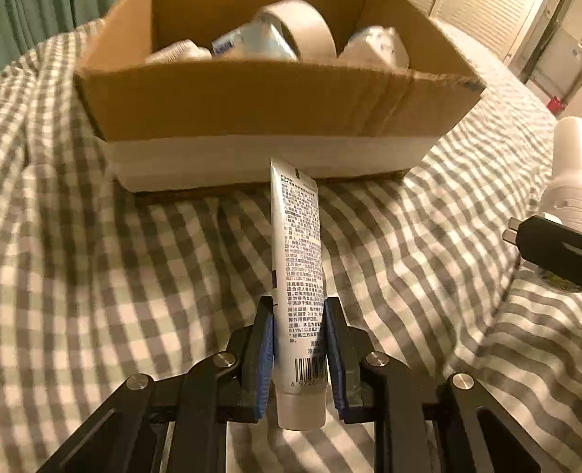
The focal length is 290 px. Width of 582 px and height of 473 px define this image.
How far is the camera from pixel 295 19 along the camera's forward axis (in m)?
0.16

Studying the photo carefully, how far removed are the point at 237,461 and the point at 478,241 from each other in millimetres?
226

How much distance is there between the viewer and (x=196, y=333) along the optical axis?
14.2cm

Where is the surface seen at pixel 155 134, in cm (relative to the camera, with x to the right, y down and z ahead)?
(-6.4, -4.7, 11.7)

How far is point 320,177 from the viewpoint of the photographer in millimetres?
189

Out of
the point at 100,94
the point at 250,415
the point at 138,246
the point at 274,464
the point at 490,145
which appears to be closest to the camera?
the point at 250,415

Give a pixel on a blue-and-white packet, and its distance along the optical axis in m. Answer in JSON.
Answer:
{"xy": [245, 42], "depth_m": 0.160}

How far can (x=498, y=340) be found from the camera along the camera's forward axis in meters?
0.16

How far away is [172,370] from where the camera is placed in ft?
0.43

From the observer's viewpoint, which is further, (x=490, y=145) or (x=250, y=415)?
(x=490, y=145)

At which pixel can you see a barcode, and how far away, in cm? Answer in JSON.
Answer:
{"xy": [310, 368], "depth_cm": 9.8}

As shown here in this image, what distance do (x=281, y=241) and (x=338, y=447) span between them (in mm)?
112

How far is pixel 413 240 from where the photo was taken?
0.19 m

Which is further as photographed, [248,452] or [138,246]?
[138,246]

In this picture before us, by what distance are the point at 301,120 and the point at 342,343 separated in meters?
0.10

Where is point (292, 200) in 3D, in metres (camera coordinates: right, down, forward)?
(0.000, -0.015, 0.118)

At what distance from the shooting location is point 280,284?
0.10 meters

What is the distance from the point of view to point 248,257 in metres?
0.17

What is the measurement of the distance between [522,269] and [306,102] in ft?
0.74
